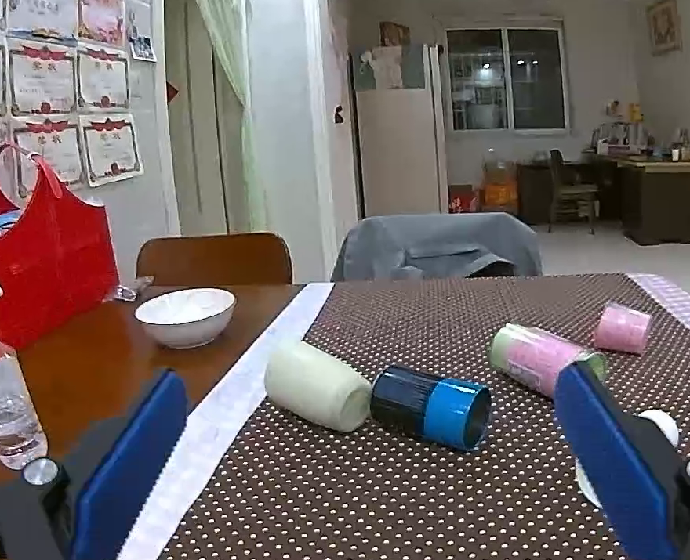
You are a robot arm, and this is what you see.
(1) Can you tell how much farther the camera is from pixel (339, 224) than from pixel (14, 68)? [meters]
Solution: It's 2.1 m deeper.
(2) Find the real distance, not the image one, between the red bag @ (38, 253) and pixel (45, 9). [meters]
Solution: Straight line: 0.7 m.
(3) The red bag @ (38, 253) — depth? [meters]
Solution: The camera is 0.8 m from the red bag @ (38, 253).
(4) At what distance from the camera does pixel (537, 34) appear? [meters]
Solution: I'd estimate 4.6 m.
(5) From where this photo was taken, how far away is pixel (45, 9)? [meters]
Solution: The camera is 0.9 m from pixel (45, 9).
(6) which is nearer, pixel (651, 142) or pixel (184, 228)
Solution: Pixel (184, 228).
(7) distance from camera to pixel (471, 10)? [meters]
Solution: Looks like 4.6 m.
